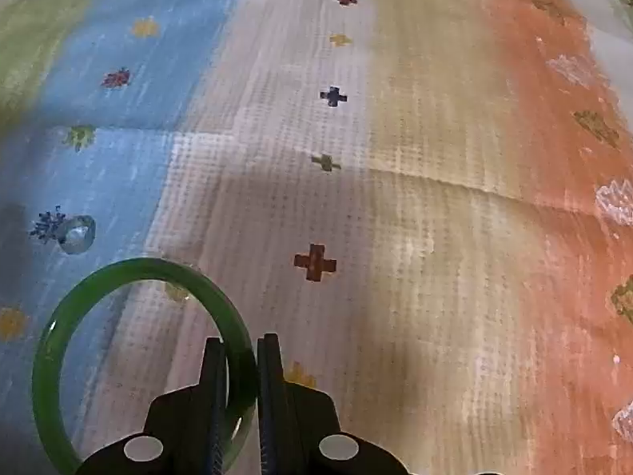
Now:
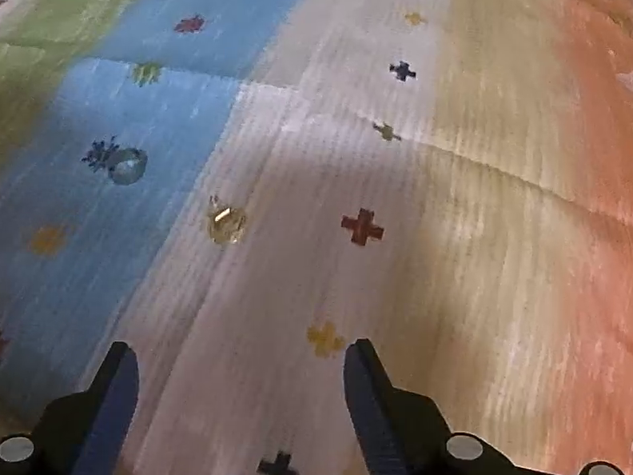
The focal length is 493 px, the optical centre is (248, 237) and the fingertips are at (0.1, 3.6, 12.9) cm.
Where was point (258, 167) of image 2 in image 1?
[204, 220]
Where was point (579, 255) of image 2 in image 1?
[533, 253]
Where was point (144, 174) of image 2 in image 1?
[94, 242]
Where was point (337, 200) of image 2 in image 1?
[287, 241]
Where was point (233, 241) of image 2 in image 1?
[192, 297]
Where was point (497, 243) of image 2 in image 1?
[450, 256]
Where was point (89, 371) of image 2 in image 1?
[76, 446]
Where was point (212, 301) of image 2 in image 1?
[181, 360]
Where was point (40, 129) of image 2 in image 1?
out of view
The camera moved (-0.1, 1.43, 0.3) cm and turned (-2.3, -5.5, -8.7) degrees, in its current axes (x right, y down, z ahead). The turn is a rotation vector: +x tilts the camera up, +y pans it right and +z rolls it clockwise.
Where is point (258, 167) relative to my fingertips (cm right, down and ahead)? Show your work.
In image 1: (204, 220)
Lens distortion: small
With the camera's turn undone = (204, 220) rotated by (2.3, 5.5, 8.7) degrees = (256, 197)
Parallax in y = 197 - 167 = 30 px
Pixels from centre = 197 - 237 = -40 px
Depth = (focal length * move down - pixels from centre * move ahead) / parallax = (493 * 1.43 - (-40) * 0.3) / 30 = (704.99 - (-12)) / 30 = 716.99 / 30 = 23.9 cm
Right of the camera = (x - centre x) * depth / focal length = (258 - 248) * 23.9 / 493 = 0.5 cm
Down from the camera = (y - centre y) * depth / focal length = (167 - 237) * 23.9 / 493 = -3.4 cm
Offset = (right, down, depth) - fingertips = (0.5, -3.4, 23.9) - (0.1, 3.6, 12.9) = (0.4, -7.0, 11.0) cm
Would closing now pinch that exact spot? no
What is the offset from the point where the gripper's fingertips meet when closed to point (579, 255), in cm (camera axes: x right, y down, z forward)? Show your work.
In image 1: (533, 253)
Lens distortion: too large to triangulate
Depth: about 21.2 cm
Right of the camera: about 17.1 cm
Down from the camera: about 0.9 cm
Offset = (right, down, depth) - fingertips = (17.1, 0.9, 21.2) - (0.1, 3.6, 12.9) = (17.0, -2.7, 8.3) cm
Would closing now pinch that exact spot? no
